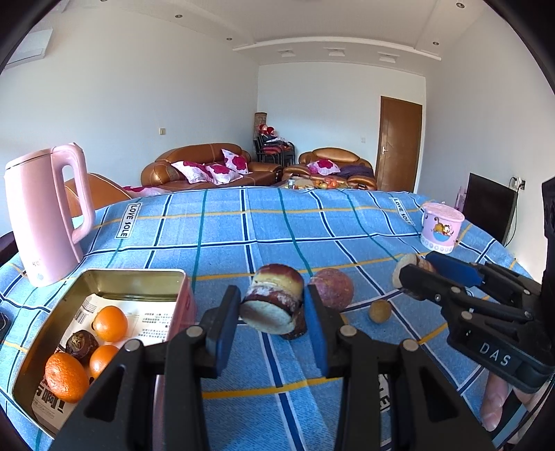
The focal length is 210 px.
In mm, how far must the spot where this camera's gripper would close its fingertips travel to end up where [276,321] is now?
24

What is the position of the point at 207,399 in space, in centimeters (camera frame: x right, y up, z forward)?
(-5.0, -12.6, 12.4)

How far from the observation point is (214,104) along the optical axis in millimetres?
2908

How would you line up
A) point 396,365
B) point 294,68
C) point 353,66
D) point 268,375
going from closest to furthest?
point 396,365 → point 268,375 → point 353,66 → point 294,68

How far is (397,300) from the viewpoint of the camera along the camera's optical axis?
0.226m

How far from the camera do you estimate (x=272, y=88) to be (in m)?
3.738

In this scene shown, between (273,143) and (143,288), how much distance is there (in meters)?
3.949

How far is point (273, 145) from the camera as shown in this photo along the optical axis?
3709 mm

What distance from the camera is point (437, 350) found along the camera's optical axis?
0.149m

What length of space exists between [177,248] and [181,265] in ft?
0.153

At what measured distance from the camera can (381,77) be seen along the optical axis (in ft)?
9.353

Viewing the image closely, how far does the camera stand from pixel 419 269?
11.9cm

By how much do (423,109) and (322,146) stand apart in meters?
2.353

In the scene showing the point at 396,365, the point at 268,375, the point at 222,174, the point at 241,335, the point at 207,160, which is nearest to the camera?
the point at 396,365

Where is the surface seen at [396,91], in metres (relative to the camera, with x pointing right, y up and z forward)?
(2.441, 2.847, 2.843)

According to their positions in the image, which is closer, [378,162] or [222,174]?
[222,174]

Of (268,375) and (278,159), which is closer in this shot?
(268,375)

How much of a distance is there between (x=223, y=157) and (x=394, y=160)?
10.410 feet

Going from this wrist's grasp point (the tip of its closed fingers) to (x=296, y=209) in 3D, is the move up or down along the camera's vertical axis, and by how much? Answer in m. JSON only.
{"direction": "up", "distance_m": 0.091}

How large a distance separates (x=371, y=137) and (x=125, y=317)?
438.0 centimetres

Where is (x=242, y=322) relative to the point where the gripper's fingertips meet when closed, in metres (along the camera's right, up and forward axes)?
(-0.029, -0.051, 0.070)

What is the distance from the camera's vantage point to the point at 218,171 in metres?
2.420

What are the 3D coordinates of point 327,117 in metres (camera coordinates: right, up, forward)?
(1.108, 2.375, 3.603)

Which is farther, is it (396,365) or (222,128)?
(222,128)

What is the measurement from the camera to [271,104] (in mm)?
3899

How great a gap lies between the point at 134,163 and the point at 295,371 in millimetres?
2641

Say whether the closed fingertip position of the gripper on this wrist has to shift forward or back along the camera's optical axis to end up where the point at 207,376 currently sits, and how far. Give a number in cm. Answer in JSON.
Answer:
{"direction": "back", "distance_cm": 6.5}
